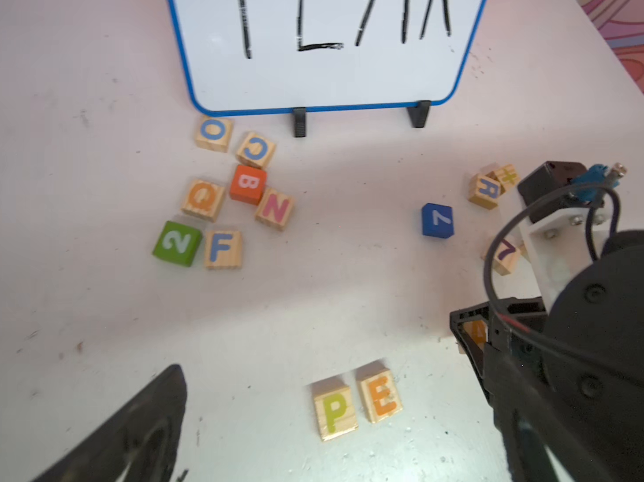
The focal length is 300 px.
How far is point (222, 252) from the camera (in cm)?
25.8
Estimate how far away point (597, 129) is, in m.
0.441
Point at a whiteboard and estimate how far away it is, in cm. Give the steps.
Position in the image: (281, 42)
Opposite edges: (176, 35), (473, 35)
Size in the image = 473 - 176 = 297 px
True size ~ 29.6 cm
Distance from the camera = focal length * true size / size in the image = 300 * 29.6 / 297 = 29.9 cm
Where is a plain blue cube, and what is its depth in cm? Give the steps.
Position in the image: (437, 214)
Opposite edges: (438, 204), (438, 237)
Size in the image = 237 - 204 = 33 px
True size ~ 3.3 cm
Distance from the camera = focal length * true size / size in the image = 300 * 3.3 / 33 = 30.0 cm
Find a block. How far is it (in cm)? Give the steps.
Position in the image: (181, 238)
Opposite edges: (159, 236), (196, 251)
Size in the image = sqrt((196 - 159)**2 + (251 - 236)**2) = 40 px
True size ~ 3.3 cm
Distance from the camera = focal length * true size / size in the image = 300 * 3.3 / 40 = 24.8 cm
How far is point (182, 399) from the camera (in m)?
0.094
